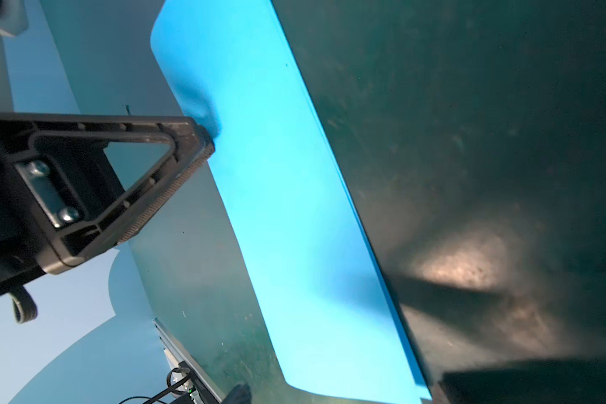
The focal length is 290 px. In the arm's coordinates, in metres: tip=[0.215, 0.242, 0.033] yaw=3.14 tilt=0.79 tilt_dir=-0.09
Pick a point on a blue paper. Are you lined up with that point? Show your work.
Blue paper: pixel (221, 50)
Going straight down, the gripper lands at: (382, 356)
Offset right in the picture ≈ -0.093 m
Offset up in the picture ≈ 0.105 m
Picture right, in the arm's axes = (cos(yaw), sin(yaw)) = (cos(3.14), sin(3.14)) = (-1.000, 0.002)
Picture up, in the arm's axes = (-sin(yaw), cos(yaw)) = (-0.002, -1.000)
Move = offset right × picture right + offset up × picture up = -0.093 × (-1.000, 0.002) + 0.105 × (-0.002, -1.000) = (0.093, -0.105) m
Target = tip + move = (0.215, 0.242) + (0.093, -0.105) = (0.308, 0.137) m
Distance to move = √(0.093² + (-0.105)²) = 0.140 m
Lined up (within 0.02 m)? 0.140 ≥ 0.02, so no
